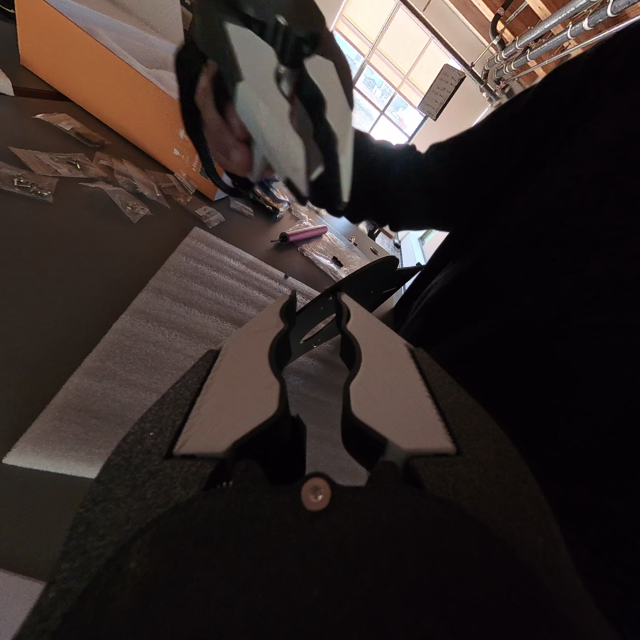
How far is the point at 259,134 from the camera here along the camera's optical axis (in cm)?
13.8

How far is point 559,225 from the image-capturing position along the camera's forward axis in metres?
0.228

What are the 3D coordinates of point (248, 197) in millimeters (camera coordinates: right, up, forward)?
(-129, 221, 485)

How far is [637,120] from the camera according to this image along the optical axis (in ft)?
0.660

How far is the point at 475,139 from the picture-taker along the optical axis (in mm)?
307

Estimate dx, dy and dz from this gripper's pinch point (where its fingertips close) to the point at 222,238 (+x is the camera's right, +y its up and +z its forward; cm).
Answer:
(-13.2, 9.5, 21.1)

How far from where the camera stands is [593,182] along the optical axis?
215 millimetres

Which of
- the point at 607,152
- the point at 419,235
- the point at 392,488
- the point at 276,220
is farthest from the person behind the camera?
the point at 419,235

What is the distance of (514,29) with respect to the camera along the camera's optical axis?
11.901 ft

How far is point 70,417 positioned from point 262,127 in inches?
7.72

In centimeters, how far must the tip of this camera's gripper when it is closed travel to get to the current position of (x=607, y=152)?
26.2

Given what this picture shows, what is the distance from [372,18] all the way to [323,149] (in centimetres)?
661.1

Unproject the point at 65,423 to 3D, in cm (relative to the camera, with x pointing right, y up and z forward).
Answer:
(-14.8, -6.0, 15.6)

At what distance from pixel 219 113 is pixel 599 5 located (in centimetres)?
413.4

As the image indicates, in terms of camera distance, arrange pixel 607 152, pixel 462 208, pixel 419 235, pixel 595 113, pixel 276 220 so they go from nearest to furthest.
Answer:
pixel 607 152
pixel 595 113
pixel 462 208
pixel 276 220
pixel 419 235

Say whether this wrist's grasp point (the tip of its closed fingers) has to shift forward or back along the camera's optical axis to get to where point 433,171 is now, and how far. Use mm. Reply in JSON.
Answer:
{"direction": "forward", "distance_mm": 177}

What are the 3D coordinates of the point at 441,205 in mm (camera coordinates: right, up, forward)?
(154, 144, 339)

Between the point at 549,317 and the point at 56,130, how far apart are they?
1.775ft

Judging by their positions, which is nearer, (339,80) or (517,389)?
(339,80)

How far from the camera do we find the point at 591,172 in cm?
21.8

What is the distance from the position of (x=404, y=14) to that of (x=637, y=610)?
671.7 cm

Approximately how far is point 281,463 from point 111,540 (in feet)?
0.581

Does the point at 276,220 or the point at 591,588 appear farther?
the point at 276,220

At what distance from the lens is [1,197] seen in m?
0.223

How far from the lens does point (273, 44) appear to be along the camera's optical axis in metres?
0.162

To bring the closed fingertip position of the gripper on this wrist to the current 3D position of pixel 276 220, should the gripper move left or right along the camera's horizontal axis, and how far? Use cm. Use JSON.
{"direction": "left", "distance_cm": 7.9}
